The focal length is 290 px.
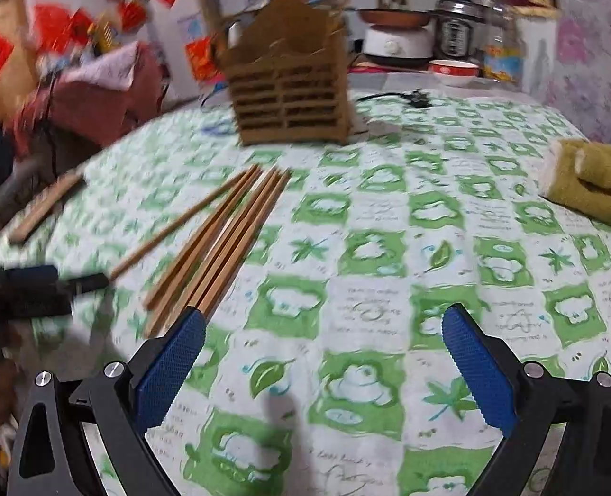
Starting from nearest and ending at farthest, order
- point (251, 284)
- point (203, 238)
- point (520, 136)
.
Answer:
point (251, 284) < point (203, 238) < point (520, 136)

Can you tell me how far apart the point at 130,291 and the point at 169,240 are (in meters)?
0.06

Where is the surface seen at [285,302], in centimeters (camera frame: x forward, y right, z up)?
(17.3, -1.2, -3.3)

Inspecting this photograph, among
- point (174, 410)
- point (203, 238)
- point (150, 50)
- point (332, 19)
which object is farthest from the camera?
point (150, 50)

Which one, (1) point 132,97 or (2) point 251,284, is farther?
(1) point 132,97

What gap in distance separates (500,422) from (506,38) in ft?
2.80

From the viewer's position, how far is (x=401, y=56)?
0.69 m

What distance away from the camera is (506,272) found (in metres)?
0.16

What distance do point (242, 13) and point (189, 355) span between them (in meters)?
2.37

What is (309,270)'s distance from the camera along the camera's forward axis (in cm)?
19.0

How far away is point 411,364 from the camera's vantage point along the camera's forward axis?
129 mm

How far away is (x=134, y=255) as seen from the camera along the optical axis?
0.23m

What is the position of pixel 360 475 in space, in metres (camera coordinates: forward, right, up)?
(0.094, 0.021, -0.097)

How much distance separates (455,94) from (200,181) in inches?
19.46

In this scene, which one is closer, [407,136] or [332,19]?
[332,19]

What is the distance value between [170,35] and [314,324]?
2.87 metres

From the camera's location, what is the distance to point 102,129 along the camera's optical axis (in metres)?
1.35

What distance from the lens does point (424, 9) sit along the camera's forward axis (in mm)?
1463

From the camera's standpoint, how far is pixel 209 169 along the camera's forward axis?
0.33m

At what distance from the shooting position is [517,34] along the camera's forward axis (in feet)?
1.51

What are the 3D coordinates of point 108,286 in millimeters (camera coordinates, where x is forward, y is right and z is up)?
(198, -161, -35)

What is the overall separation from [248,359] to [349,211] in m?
0.14

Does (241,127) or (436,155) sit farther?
(241,127)
